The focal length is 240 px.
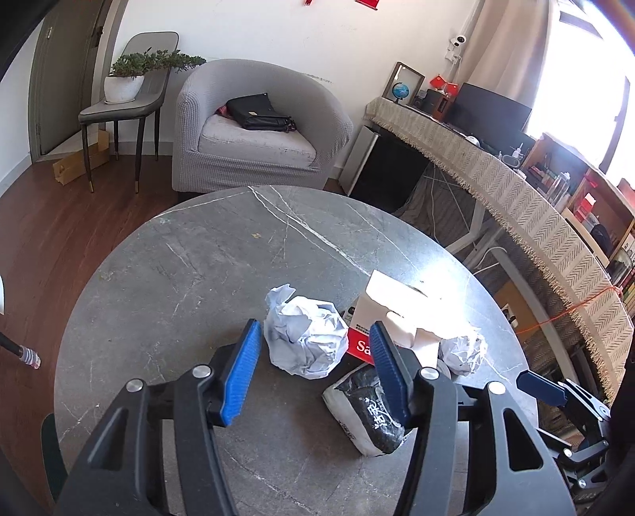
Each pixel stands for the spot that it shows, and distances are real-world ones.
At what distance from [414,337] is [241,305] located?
0.127 metres

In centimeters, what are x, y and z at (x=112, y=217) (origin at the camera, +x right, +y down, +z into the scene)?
(-88.8, -20.0, 77.7)

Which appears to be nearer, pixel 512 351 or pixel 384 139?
pixel 512 351

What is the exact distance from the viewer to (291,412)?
12.4 centimetres

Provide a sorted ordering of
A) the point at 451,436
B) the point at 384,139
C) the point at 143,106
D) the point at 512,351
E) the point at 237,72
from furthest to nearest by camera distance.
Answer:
the point at 384,139 → the point at 237,72 → the point at 143,106 → the point at 512,351 → the point at 451,436

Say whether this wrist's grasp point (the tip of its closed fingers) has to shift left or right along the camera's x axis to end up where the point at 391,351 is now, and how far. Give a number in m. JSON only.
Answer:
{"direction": "right", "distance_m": 0.030}

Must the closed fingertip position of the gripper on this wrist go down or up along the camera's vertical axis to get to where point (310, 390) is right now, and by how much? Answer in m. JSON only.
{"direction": "down", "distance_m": 0.045}

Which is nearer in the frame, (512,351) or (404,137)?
(512,351)

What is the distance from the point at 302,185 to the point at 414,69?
1225 millimetres

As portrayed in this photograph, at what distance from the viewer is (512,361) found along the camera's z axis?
0.709 feet

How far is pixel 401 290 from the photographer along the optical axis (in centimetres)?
15.0

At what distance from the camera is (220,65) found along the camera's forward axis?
0.818 metres

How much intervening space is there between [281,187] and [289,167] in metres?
0.696

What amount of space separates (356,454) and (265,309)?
11.8 centimetres

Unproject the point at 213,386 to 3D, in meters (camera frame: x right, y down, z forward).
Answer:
(-0.034, 0.041, 0.069)

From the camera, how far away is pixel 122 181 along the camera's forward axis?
0.944 meters

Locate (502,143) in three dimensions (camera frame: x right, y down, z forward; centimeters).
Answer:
(101.3, -65.1, 90.8)

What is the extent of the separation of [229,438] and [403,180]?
1670mm

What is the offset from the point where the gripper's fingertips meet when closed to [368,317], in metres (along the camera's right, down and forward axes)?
(0.034, 0.000, 0.020)

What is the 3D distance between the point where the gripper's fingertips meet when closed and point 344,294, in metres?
0.081

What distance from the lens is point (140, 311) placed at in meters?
0.130

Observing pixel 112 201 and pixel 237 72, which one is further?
pixel 237 72

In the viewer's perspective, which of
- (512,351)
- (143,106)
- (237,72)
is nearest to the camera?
(512,351)

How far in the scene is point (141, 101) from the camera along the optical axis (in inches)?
28.44

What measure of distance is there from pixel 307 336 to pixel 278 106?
51.82 inches

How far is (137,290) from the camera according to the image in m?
0.138

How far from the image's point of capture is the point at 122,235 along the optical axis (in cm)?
74.4
